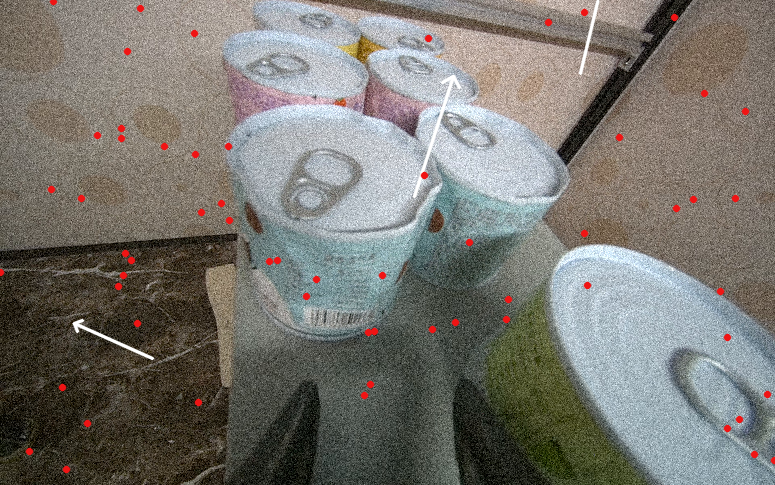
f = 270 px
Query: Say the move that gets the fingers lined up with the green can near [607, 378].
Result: Depth aside, aligning with the green can near [607, 378] needs a move of 5.5 cm right and 3.1 cm up.
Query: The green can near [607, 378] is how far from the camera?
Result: The z-distance from the camera to the green can near [607, 378] is 6.5 cm.
